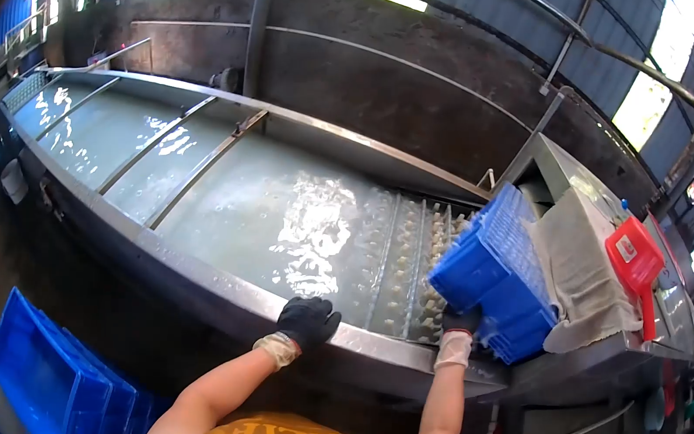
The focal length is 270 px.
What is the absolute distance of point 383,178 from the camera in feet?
3.339

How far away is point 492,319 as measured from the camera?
52.7 centimetres

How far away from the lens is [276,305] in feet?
1.646

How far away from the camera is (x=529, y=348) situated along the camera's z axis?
50.1 cm

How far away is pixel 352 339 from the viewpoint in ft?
1.669

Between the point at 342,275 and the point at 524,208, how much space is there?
59.3cm

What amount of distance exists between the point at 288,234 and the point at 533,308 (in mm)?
684

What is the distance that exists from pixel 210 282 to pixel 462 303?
56.9 centimetres

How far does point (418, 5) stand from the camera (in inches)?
78.44

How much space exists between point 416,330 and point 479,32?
2.688 m

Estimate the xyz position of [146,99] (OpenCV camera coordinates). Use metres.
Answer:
(-1.052, -0.620, 1.015)

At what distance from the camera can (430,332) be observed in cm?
66.2

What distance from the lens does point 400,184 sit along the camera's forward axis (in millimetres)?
1017

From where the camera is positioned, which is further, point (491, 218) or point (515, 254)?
point (491, 218)

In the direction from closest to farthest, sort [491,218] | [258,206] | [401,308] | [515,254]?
1. [515,254]
2. [491,218]
3. [401,308]
4. [258,206]

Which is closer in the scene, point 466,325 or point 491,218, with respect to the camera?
point 466,325

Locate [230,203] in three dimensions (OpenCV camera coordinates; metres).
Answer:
(-0.372, -0.045, 0.804)

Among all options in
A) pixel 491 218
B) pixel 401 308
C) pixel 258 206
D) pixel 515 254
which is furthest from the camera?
pixel 258 206

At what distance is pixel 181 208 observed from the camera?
734mm

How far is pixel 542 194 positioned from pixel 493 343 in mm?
647

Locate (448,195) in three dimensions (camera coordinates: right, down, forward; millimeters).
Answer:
(401, -87, 1008)

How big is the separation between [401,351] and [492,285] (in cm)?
24.1

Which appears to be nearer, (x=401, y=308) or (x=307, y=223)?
(x=401, y=308)
